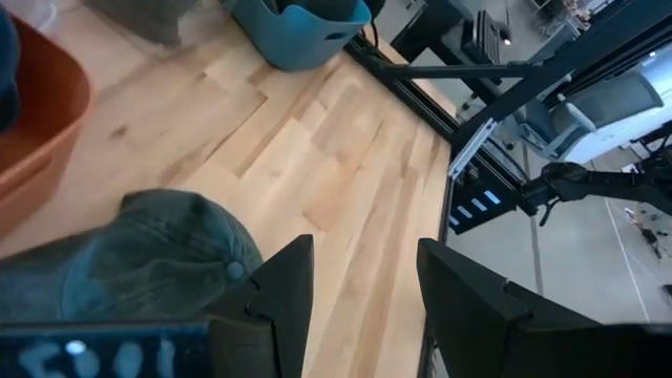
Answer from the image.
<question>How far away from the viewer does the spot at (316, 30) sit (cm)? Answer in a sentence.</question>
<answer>The depth of the spot at (316, 30) is 50.5 centimetres.</answer>
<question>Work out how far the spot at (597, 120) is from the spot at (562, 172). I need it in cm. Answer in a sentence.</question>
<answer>Taking depth into account, the spot at (597, 120) and the spot at (562, 172) are 183.6 centimetres apart.</answer>
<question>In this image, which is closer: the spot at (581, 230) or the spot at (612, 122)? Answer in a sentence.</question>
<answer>The spot at (581, 230) and the spot at (612, 122) differ in depth, and the closer of them is the spot at (612, 122).</answer>
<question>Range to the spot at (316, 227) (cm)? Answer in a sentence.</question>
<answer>The distance between the camera and the spot at (316, 227) comes out to 44.8 centimetres.</answer>
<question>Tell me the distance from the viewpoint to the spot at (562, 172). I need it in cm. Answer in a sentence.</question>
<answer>The camera depth at the spot at (562, 172) is 74.8 centimetres.</answer>
